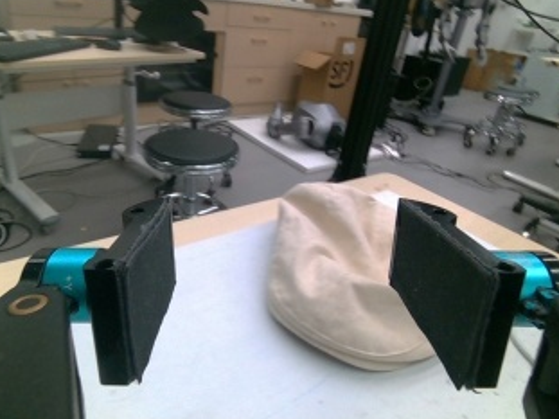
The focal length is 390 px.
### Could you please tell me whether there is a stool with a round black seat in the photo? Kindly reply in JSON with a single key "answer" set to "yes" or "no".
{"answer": "yes"}

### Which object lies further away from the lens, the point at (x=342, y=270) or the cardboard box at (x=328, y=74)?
cardboard box

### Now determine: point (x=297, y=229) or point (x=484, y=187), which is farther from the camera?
point (x=484, y=187)

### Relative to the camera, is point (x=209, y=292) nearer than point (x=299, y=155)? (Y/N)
Y

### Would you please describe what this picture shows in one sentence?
A gripper with two black fingers is open over a table with a beige cloth item on it, in a room with stools, drawers and a cardboard box in the background.

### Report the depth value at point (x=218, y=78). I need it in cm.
284

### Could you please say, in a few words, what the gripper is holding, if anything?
Nothing, it's open and empty.

